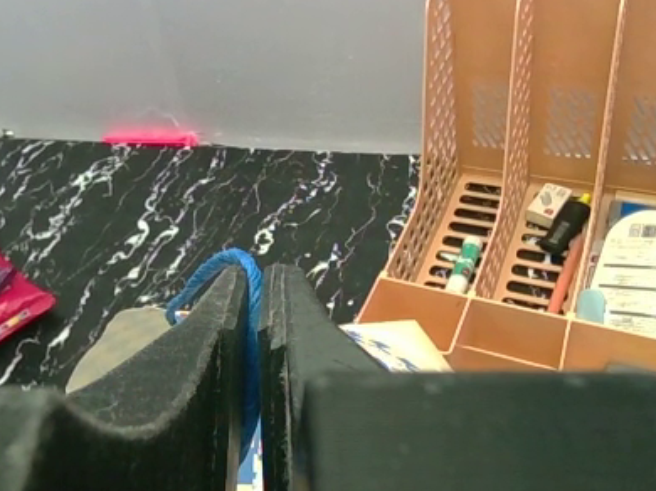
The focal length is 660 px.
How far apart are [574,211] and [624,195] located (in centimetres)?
5.5

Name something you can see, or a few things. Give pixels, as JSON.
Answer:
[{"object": "blue cord handle", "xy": [236, 258]}]

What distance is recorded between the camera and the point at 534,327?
0.548 meters

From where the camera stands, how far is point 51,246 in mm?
839

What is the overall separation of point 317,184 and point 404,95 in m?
0.158

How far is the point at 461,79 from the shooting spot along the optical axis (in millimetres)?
704

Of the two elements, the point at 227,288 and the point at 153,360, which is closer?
the point at 153,360

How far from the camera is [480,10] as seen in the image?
2.092ft

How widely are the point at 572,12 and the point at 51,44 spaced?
0.716m

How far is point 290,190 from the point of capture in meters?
0.847

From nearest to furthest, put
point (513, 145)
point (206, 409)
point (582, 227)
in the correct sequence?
point (206, 409)
point (513, 145)
point (582, 227)

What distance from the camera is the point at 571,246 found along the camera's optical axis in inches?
27.19

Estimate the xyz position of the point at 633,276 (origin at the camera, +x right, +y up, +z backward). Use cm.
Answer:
(26.9, -2.7, -59.9)

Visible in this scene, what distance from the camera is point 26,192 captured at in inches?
36.94

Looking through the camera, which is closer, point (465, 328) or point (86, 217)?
point (465, 328)

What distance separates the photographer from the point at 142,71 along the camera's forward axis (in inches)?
36.31

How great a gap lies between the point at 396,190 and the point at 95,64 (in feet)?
1.585

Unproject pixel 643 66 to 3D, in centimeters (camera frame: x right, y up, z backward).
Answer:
(29.3, 16.7, -61.8)
